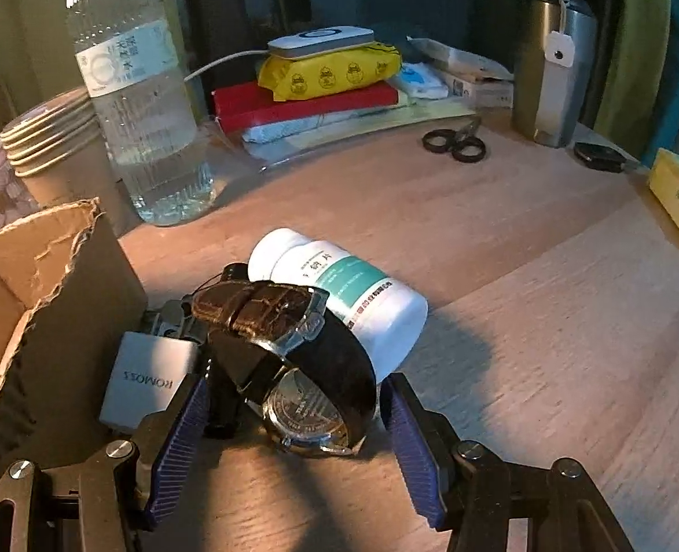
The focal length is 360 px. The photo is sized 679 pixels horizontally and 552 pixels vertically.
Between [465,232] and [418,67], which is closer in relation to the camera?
[465,232]

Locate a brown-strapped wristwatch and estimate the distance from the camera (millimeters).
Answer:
(299, 364), 91 millimeters

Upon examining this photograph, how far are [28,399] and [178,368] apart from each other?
0.062 meters

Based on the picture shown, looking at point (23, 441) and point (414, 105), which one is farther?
point (414, 105)

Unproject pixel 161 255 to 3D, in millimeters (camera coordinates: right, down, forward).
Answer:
(-115, -14, 212)

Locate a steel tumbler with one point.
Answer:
(554, 75)

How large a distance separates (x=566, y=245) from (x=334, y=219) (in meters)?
0.160

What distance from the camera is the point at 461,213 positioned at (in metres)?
0.231

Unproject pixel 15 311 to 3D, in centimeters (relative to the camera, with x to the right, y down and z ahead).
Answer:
(-21.3, 2.3, 16.3)

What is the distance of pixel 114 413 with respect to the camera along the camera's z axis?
110 mm

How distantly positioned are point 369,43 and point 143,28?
0.739ft

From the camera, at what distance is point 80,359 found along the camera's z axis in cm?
10.8

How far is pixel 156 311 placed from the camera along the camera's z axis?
0.577ft

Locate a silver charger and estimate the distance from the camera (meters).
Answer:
(149, 376), 0.121 meters

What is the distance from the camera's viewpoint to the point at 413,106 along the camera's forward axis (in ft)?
1.145

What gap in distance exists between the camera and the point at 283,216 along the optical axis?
0.770ft

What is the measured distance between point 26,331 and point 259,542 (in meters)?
0.109

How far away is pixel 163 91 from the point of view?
0.174 metres

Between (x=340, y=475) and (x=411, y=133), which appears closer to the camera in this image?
(x=340, y=475)

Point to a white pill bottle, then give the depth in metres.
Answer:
(346,295), 0.132 metres

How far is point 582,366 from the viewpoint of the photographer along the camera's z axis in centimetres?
14.6
